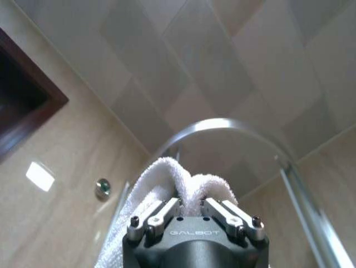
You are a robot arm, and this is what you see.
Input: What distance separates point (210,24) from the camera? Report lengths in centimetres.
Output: 102.9 cm
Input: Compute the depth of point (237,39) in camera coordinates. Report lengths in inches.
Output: 41.3 in
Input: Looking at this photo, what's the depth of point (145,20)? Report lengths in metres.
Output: 1.043 m
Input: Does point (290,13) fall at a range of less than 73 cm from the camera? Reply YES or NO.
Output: NO
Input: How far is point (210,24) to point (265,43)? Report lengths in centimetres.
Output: 32.8 cm
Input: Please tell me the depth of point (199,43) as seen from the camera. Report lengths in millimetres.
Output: 1069 mm
